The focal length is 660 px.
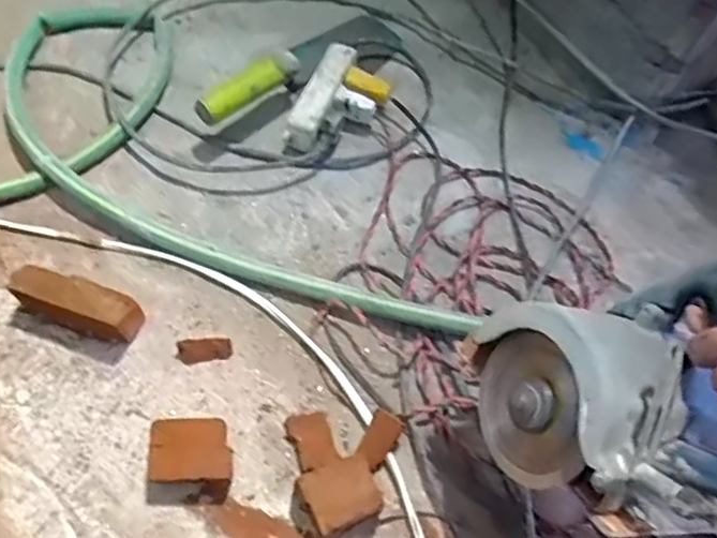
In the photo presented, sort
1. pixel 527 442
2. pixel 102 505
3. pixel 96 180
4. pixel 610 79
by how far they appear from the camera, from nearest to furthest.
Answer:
pixel 527 442
pixel 102 505
pixel 96 180
pixel 610 79

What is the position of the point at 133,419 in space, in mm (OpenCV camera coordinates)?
(-188, 126, 541)

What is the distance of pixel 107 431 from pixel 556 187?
1.618 ft

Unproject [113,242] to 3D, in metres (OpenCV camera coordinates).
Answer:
(-0.230, -0.025, 0.604)

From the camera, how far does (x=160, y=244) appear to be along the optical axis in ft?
1.96

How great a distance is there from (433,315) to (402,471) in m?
0.13

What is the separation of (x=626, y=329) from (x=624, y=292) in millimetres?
248

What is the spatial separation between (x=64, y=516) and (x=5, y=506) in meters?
0.05

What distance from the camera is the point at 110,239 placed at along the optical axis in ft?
1.98

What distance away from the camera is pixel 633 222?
2.247 ft

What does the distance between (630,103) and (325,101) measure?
332 millimetres

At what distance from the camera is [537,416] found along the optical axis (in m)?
0.40

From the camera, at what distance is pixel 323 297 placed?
585 millimetres

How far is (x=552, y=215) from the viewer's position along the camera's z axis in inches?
26.15

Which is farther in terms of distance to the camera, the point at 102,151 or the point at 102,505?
the point at 102,151

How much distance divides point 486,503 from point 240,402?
218mm

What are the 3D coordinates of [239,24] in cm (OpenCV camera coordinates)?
(-13.5, -27.6, 73.5)

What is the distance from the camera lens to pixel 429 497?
1.755 feet

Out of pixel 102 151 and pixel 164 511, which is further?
pixel 102 151

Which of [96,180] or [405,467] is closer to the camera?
[405,467]

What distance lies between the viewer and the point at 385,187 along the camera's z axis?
0.66m

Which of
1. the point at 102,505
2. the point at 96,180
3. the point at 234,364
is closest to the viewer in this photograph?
the point at 102,505

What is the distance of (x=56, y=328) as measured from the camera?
22.44 inches
